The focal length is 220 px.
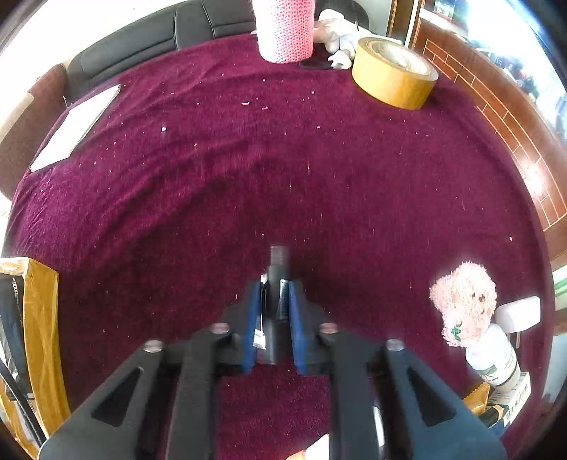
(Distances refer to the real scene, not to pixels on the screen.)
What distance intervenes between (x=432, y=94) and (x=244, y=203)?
0.313 meters

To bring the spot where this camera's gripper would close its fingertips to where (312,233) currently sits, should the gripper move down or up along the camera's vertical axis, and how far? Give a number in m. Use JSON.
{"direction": "up", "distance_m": 0.036}

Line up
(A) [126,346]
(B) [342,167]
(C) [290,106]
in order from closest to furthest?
(A) [126,346]
(B) [342,167]
(C) [290,106]

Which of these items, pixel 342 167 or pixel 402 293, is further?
pixel 342 167

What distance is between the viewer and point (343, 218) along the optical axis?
0.459ft

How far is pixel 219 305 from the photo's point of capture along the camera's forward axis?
123mm

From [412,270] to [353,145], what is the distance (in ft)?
0.359

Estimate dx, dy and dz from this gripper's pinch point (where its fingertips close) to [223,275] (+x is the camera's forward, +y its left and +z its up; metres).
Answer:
(0.000, 0.031, 0.010)

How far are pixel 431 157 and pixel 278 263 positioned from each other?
178mm

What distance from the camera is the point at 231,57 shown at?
24.5 centimetres

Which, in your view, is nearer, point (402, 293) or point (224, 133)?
point (402, 293)

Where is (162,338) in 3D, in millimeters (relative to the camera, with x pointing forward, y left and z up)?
(115, 71, -68)

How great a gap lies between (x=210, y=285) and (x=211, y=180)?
78mm

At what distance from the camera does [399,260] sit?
0.126 m

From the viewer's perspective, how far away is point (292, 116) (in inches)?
7.13

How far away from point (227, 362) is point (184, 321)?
0.070 m

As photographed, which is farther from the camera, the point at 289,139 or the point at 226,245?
the point at 289,139

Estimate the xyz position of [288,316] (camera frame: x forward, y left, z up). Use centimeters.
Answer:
(10.3, -0.8, -4.2)

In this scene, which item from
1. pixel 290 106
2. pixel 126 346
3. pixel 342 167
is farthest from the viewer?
pixel 290 106

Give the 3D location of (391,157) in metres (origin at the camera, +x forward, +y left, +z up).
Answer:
(0.159, -0.101, 0.064)

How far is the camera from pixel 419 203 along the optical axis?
0.141 m

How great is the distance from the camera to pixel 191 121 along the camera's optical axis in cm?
18.7

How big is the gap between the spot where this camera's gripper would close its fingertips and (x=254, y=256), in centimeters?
2.6

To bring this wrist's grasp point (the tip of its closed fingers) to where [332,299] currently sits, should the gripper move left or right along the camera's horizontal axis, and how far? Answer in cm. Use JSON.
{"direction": "right", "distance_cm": 3.3}

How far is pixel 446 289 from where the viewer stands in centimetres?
11.4

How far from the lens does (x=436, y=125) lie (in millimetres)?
176

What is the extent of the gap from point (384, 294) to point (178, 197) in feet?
0.520
